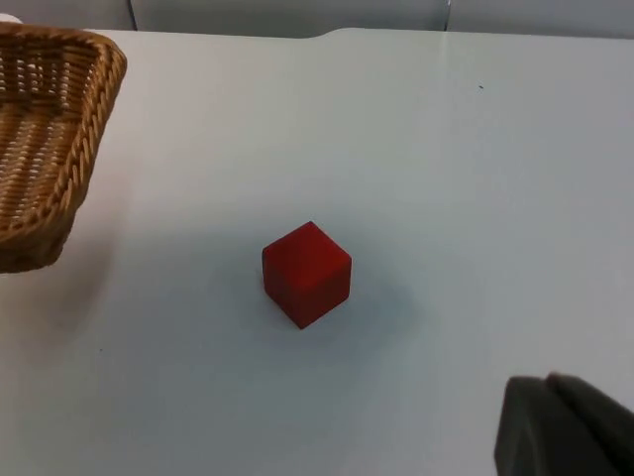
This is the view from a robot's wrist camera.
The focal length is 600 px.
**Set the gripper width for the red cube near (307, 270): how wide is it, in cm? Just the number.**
6.9

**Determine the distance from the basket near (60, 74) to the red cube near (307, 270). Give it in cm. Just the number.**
24.1

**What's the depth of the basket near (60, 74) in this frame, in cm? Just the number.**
46.5

